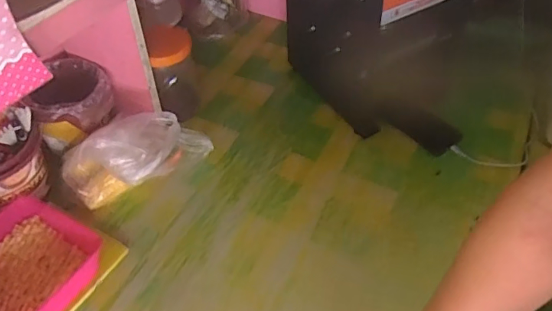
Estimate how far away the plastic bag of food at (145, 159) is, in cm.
72.7
